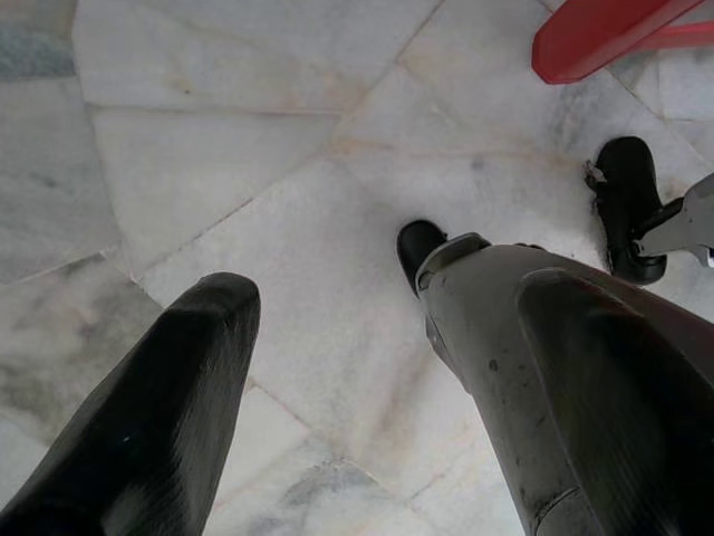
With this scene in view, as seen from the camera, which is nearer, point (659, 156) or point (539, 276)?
point (539, 276)

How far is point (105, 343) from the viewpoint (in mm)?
649

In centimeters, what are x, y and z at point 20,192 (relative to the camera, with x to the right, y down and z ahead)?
(-46.8, -10.5, 61.8)

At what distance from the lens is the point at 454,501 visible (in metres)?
0.671

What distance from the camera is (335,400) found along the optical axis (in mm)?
649

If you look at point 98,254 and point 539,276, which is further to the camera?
point 98,254

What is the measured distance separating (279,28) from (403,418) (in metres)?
0.550

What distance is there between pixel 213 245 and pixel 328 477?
0.377 meters

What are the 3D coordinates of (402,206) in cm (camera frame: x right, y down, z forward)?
(5.5, -8.4, 60.8)

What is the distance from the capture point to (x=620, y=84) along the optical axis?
1.898 feet

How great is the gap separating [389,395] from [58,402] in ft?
1.615

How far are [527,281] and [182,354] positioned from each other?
0.077 metres

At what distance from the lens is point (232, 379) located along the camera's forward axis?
0.271ft

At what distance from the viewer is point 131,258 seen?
626 mm

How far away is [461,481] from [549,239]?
372mm

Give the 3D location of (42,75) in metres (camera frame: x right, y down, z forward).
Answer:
(-0.418, -0.255, 0.592)

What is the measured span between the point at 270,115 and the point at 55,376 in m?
0.494

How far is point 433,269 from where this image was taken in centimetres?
39.6

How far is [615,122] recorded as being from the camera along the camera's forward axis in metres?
0.587

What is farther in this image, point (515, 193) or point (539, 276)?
point (515, 193)

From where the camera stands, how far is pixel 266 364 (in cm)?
64.4
